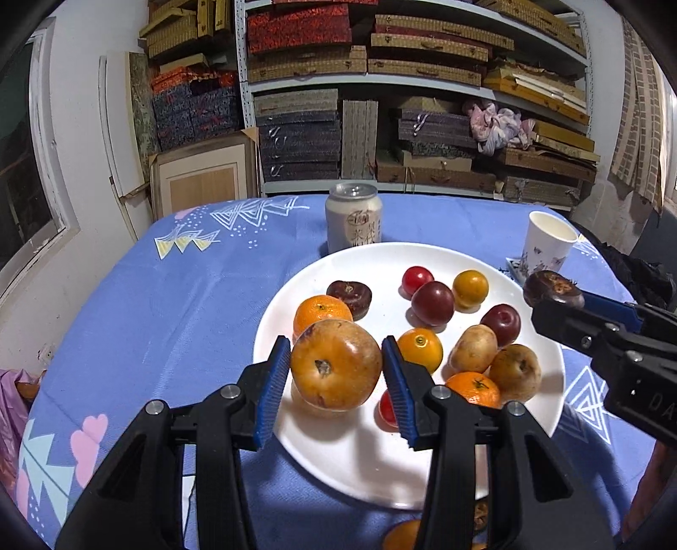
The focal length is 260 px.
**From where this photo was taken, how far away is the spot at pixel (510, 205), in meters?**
I'd say 0.449 m.

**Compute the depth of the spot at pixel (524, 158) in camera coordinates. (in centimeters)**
Roughly 88.1 cm from the viewpoint.

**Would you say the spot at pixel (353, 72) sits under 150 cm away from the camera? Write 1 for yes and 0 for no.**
1

